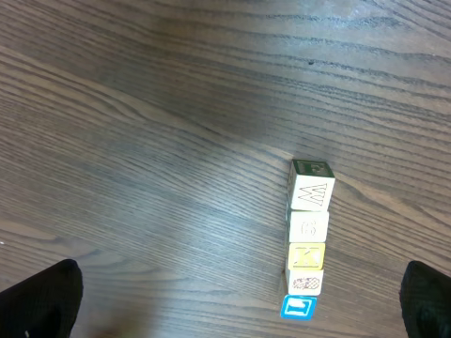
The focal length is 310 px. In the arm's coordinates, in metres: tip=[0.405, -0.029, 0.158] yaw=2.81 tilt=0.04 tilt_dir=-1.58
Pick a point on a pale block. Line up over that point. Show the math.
Pale block: pixel (312, 179)
Spot straight below the gripper: (239, 128)
Gap right in the picture ≈ 0.056 m
Gap up in the picture ≈ -0.029 m
Picture right, in the arm's axes = (cos(yaw), sin(yaw)) = (cos(2.81), sin(2.81)) = (-0.946, 0.326)
Picture up, in the arm's axes = (-sin(yaw), cos(yaw)) = (-0.326, -0.946)
Move = gap right × picture right + gap up × picture up = 0.056 × (-0.946, 0.326) + (-0.029) × (-0.326, -0.946) = (-0.044, 0.046) m
New position = tip + move = (0.405, -0.029) + (-0.044, 0.046) = (0.361, 0.017) m
Distance to move = √((-0.044)² + 0.046²) = 0.064 m
Lined up to begin with (within 0.02 m)? 0.064 ≥ 0.02, so no
